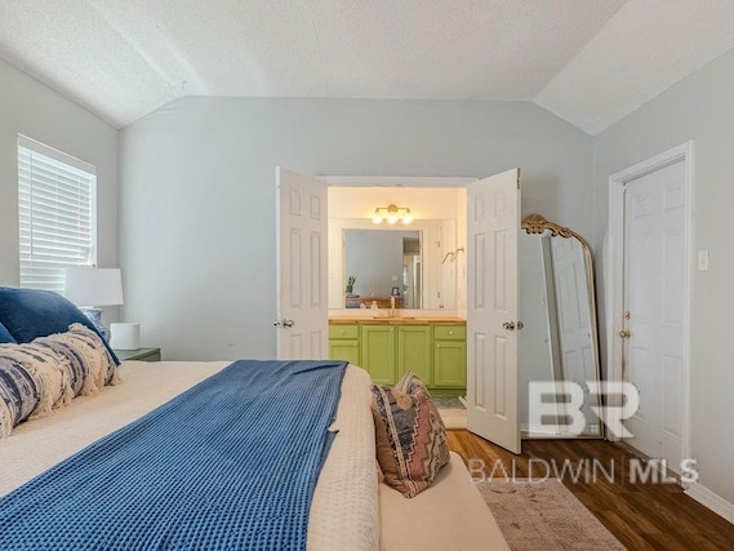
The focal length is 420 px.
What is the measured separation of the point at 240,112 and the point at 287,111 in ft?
1.26

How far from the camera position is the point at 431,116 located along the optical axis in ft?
11.5

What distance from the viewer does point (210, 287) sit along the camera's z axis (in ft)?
11.5

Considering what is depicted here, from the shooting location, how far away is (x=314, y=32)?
8.63 feet

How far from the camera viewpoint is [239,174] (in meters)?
3.51

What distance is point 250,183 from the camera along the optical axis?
11.5ft

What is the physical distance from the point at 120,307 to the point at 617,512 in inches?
150

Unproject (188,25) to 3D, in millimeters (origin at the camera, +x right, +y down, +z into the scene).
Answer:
(-1083, -1524, 2560)

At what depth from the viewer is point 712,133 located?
2.34 m

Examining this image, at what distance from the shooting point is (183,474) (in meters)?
1.02

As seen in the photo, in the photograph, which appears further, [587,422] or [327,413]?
[587,422]

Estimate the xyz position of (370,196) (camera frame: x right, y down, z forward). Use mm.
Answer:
(49, -956, 5074)

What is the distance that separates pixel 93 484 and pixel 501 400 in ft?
9.31

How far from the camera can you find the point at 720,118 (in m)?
2.29

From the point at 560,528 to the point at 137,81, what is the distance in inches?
156

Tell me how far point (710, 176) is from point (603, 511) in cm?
198

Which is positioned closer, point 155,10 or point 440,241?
point 155,10

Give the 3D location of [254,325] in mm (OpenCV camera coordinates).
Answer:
(-942, 422, 3530)

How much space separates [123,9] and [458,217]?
368cm

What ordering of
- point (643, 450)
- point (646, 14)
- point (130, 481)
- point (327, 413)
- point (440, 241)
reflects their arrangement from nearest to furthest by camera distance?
point (130, 481) → point (327, 413) → point (646, 14) → point (643, 450) → point (440, 241)

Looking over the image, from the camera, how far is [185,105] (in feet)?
11.5

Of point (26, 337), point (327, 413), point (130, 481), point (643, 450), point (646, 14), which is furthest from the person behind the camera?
point (643, 450)

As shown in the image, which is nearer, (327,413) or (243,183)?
(327,413)
